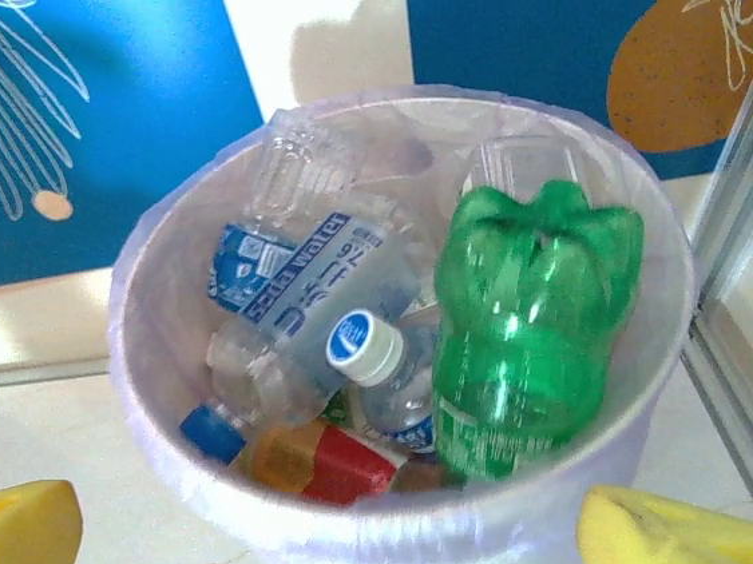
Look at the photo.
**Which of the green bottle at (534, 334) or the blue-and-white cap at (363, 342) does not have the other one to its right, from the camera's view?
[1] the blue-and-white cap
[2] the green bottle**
2

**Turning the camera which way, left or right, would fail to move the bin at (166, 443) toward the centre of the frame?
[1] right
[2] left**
1

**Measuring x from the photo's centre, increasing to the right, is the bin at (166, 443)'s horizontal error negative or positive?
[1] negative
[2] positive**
1

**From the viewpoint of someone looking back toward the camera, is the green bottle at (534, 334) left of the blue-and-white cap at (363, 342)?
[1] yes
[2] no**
1

